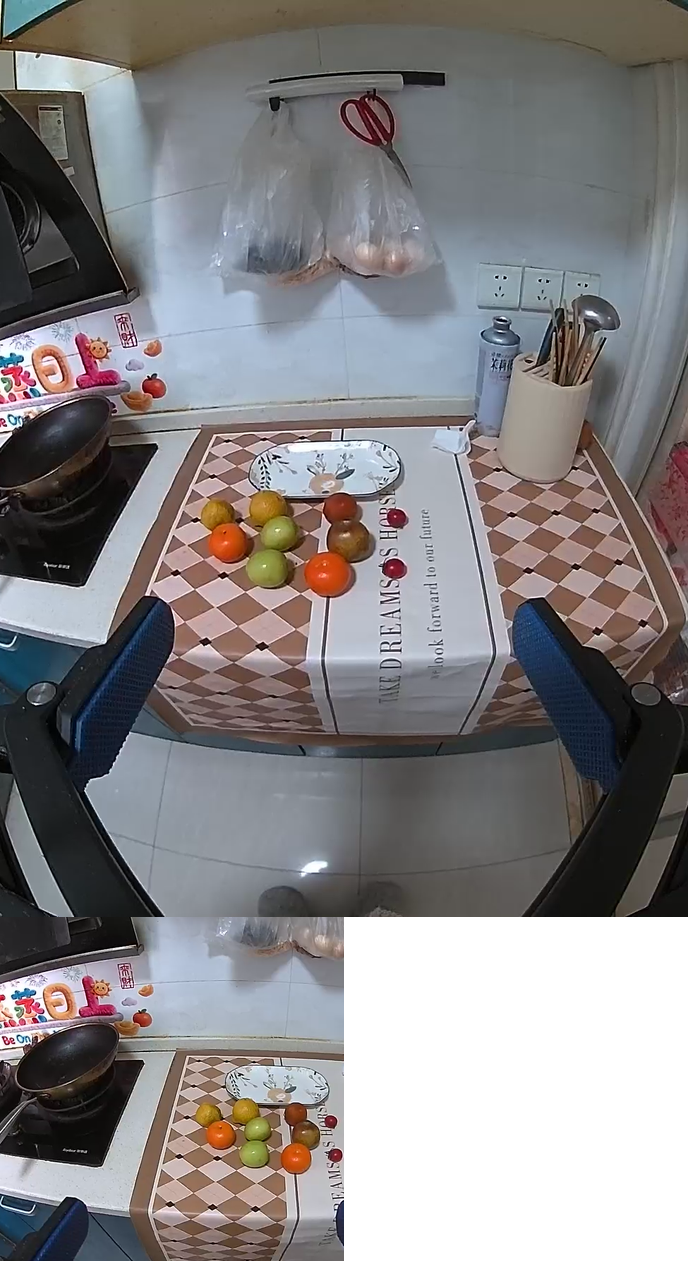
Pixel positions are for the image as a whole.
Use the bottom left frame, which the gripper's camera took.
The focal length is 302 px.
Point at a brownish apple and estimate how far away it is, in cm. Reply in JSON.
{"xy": [305, 1133], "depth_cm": 63.2}
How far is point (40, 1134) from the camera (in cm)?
71.5
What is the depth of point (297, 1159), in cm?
59.4
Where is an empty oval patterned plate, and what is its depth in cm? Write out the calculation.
Location: (277, 1085)
Edge pixels: (224, 1083), (329, 1087)
Span in pixels = √((329 - 224)² + (1087 - 1083)²) = 105 px
Real span ≈ 28.7 cm
Depth = focal length × real span / span in pixels = 302 × 28.7 / 105 = 82.5 cm
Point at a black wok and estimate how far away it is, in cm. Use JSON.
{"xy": [66, 1061], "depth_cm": 82.3}
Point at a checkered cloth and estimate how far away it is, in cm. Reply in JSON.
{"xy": [219, 1198], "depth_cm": 58.1}
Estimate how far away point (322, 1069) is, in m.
0.87
